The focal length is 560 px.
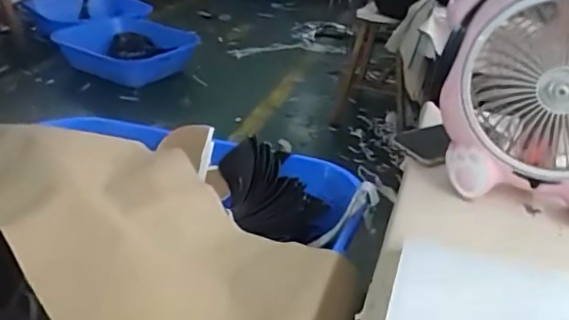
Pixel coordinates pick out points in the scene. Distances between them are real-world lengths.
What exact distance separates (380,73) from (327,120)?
0.32 meters

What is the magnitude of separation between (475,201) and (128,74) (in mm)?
2174

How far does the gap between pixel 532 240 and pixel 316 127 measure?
1802 millimetres

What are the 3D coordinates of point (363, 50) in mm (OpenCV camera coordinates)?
(402, -562, 2830)

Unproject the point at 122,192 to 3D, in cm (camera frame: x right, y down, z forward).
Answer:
(-19.2, 3.7, 68.2)

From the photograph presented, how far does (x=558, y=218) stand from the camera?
0.60 meters

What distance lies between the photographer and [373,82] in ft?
8.08

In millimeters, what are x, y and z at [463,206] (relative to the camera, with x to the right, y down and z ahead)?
(197, 51, 610)

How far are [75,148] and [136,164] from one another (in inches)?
3.13

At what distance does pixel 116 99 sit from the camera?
7.973ft

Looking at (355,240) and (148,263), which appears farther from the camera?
(355,240)

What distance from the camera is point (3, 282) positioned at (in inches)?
25.45

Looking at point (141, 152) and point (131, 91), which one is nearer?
point (141, 152)

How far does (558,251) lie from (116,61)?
2258mm

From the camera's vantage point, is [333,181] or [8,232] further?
[333,181]

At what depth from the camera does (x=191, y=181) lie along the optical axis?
0.76 meters

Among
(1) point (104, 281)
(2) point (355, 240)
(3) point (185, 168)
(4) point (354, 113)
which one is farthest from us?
(4) point (354, 113)

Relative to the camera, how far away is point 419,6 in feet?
5.30

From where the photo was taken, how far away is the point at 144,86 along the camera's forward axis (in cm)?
256.9

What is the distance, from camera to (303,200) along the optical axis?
0.84 m

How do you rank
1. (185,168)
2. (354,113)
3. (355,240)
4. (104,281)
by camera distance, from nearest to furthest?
(104,281)
(355,240)
(185,168)
(354,113)

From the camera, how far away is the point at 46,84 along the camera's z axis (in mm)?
2472

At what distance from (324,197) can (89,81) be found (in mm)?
1871
